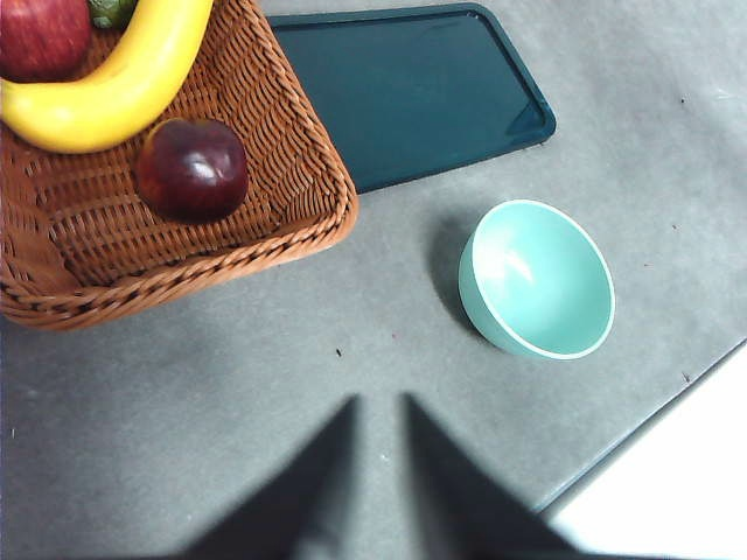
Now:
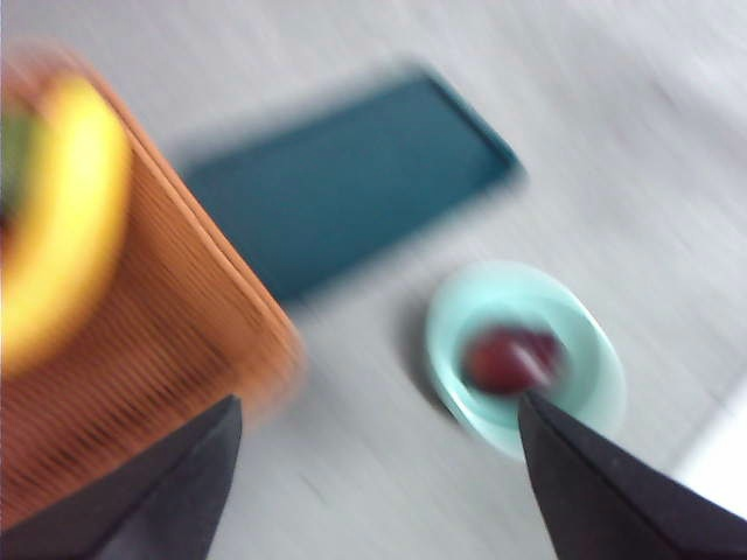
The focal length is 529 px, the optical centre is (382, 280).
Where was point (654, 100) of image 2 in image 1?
[673, 105]
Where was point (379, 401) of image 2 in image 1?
[406, 294]
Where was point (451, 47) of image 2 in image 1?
[509, 8]
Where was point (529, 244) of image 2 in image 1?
[551, 196]
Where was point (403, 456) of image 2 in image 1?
[419, 344]
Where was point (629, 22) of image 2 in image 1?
[663, 33]
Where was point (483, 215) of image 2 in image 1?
[517, 161]
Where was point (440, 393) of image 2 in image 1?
[458, 300]
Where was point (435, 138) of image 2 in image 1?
[485, 83]
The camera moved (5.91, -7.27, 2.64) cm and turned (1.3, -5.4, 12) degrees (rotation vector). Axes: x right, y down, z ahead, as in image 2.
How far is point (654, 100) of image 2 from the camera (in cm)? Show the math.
Same point in image 1: (673, 105)
Lens distortion: small
Corrected for the turn = (673, 105) rotated by (-1.3, 5.4, -12) degrees = (694, 44)
Parallax in y = 44 − 100 = -56 px
Pixels from centre = 44 − 280 = -236 px
Depth = (focal length × move down − pixels from centre × move ahead) / parallax = (529 × (-7.27) − (-236) × 2.64) / (-56) = (-3845.83 − (-623.04)) / (-56) = -3222.79 / (-56) = 57.5 cm
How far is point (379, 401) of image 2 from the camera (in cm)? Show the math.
Same point in image 1: (406, 294)
Lens distortion: small
Corrected for the turn = (406, 294) rotated by (-1.3, 5.4, -12) degrees = (460, 296)
Parallax in y = 296 − 401 = -105 px
Pixels from centre = 296 − 280 = 16 px
Depth = (focal length × move down − pixels from centre × move ahead) / parallax = (529 × (-7.27) − 16 × 2.64) / (-105) = (-3845.83 − 42.24) / (-105) = -3888.07 / (-105) = 37.0 cm
